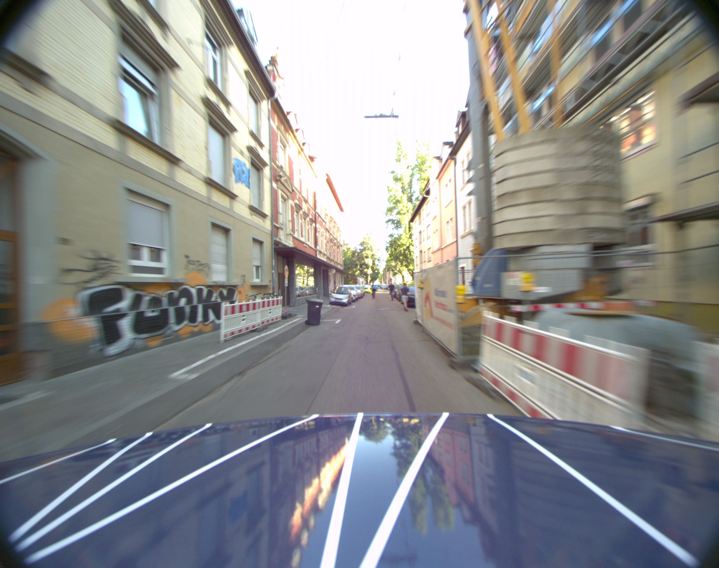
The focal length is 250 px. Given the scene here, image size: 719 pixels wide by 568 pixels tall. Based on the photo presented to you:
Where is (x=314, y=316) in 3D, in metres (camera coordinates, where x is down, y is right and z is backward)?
(1.21, -1.88, -10.23)

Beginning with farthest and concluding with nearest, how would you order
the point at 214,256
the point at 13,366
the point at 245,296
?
the point at 245,296 → the point at 214,256 → the point at 13,366

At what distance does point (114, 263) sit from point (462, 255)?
18.6 meters

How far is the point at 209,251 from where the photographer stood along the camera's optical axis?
8.61 meters

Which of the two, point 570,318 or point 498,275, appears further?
point 498,275

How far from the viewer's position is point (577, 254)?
15.4 feet

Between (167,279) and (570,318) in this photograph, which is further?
(167,279)

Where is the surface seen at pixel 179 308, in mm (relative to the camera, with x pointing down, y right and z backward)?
(622, -5187, -7199)

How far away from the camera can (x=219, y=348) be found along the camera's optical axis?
6.62 meters

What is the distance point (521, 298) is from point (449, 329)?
1343 mm

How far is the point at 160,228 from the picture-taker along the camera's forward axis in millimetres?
6793

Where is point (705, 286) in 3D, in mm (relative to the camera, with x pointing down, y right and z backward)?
(3, 6644, -4866)

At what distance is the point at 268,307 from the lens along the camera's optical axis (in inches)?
376

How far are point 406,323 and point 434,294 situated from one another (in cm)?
474

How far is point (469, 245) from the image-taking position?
17312 millimetres

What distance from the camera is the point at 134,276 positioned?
20.0 ft

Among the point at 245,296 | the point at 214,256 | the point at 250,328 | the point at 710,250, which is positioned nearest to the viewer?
the point at 710,250

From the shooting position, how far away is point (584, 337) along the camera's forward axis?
3.51 meters

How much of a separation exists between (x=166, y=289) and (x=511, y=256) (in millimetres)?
8448

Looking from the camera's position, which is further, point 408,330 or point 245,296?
point 245,296

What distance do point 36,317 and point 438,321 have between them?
741cm

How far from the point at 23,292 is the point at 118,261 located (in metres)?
1.57

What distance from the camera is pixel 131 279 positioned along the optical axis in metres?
6.04
